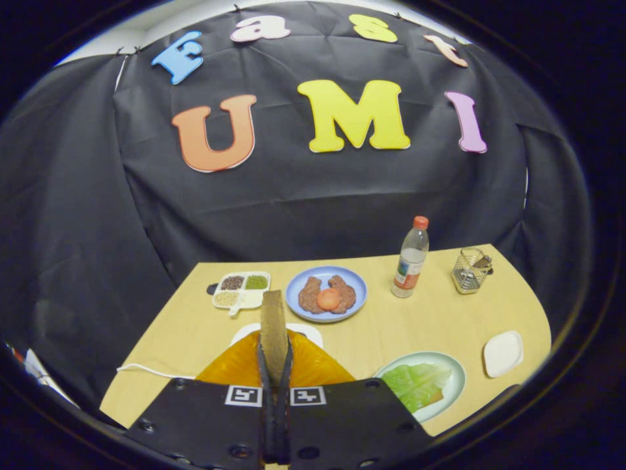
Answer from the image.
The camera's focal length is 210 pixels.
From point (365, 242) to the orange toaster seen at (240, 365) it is 29.8 in.
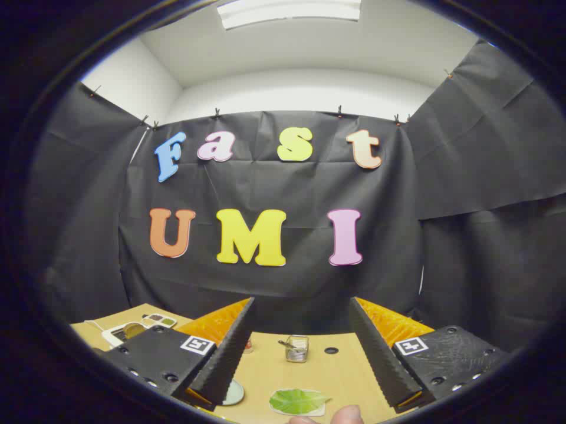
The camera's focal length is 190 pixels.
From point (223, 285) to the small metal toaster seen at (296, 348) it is 21.1 in.
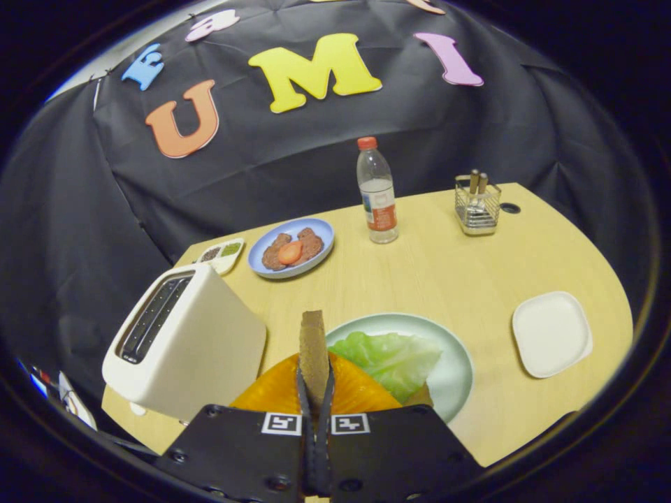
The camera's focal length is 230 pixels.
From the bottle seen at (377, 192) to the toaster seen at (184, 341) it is 15.0 in.
